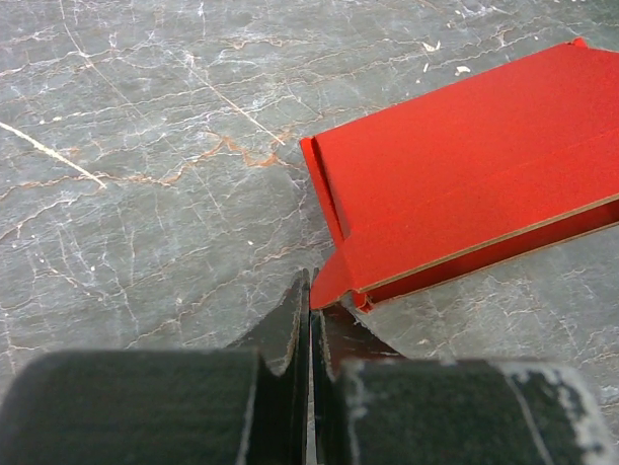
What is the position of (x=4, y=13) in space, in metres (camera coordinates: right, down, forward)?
(-0.176, -0.126, 0.231)

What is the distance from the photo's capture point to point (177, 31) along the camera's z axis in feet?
0.768

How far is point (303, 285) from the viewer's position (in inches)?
5.20

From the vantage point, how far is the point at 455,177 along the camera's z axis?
11.5cm

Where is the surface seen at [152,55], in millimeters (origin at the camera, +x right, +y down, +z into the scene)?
(-89, -101, 225)

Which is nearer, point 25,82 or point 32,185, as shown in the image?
point 32,185

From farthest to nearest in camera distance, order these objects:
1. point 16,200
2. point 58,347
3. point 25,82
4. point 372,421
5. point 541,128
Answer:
point 25,82 > point 16,200 > point 58,347 > point 541,128 > point 372,421

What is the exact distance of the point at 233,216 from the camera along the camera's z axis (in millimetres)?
188

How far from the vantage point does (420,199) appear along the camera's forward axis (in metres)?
0.113

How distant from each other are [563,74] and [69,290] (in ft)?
0.702

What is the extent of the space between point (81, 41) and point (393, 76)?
0.590 ft

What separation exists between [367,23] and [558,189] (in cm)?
19.4

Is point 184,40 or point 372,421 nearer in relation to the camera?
point 372,421

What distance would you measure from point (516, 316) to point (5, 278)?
0.223 metres

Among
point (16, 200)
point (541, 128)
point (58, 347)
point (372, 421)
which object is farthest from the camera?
point (16, 200)

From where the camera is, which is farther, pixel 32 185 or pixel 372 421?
pixel 32 185

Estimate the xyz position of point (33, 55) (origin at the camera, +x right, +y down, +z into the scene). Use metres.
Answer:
(-0.152, -0.098, 0.220)

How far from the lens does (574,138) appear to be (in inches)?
4.29

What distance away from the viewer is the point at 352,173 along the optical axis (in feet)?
0.461

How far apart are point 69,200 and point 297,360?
160mm

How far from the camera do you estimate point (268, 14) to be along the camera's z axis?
0.803 feet

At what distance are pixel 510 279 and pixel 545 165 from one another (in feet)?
0.307

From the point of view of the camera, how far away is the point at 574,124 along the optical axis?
0.375ft
